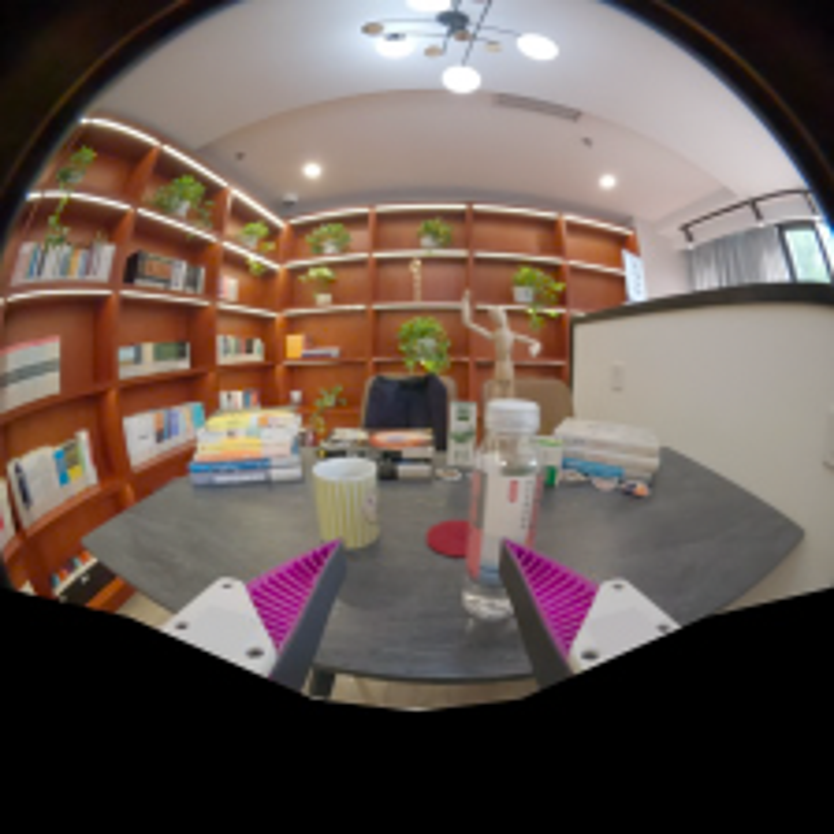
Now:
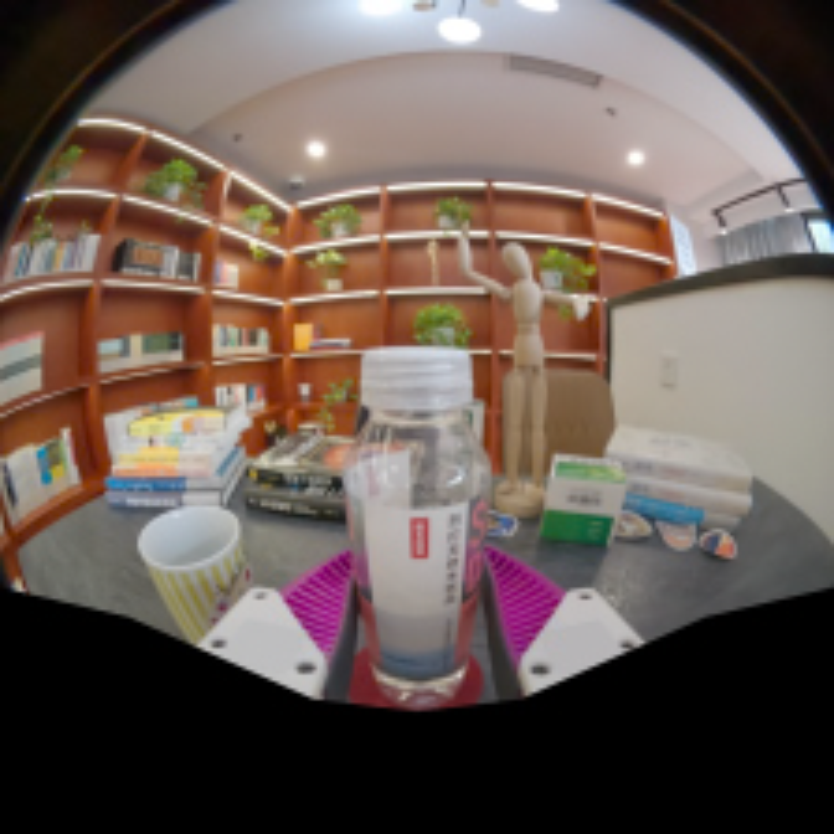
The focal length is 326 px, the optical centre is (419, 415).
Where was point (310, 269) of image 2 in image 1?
[302, 284]
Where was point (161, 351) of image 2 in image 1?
[171, 359]
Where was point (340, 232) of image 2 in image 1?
[331, 249]
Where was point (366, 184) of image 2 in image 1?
[356, 204]
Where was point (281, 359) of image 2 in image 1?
[274, 367]
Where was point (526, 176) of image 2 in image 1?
[504, 198]
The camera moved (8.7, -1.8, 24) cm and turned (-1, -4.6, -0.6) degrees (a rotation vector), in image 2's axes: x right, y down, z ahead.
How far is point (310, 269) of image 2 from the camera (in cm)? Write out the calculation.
Match in image 1: (302, 284)
Lens distortion: too large to triangulate
Depth by eye ≈ 244.5 cm
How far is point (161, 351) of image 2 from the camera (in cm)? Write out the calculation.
Match in image 1: (171, 359)
Lens distortion: too large to triangulate
Depth by eye ≈ 131.9 cm
